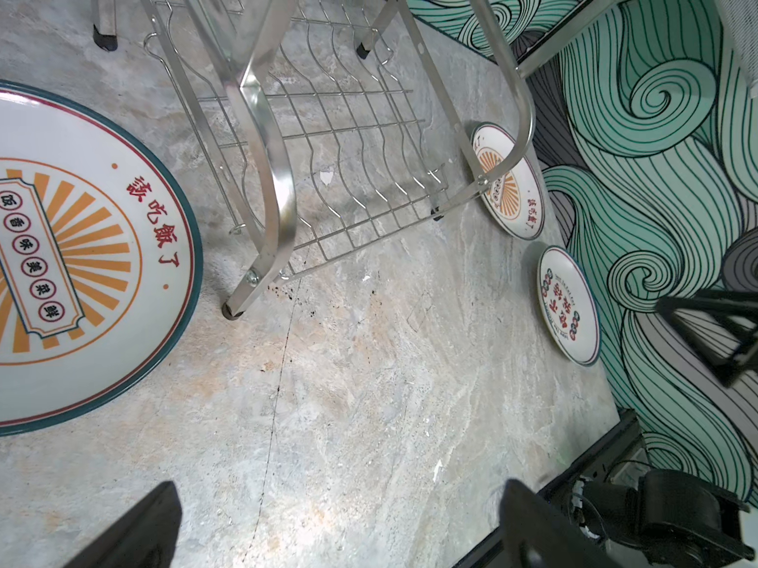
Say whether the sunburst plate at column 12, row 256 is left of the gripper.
yes
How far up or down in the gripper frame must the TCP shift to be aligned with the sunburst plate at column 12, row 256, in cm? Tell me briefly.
About 2.1cm up.
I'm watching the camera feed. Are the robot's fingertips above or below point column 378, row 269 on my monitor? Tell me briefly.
In the shot, the robot's fingertips are below point column 378, row 269.
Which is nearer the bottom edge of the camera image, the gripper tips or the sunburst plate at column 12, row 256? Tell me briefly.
The gripper tips are nearer the bottom of the camera image than the sunburst plate at column 12, row 256.
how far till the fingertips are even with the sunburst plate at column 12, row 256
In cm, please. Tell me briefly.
13.6cm along the approach axis.
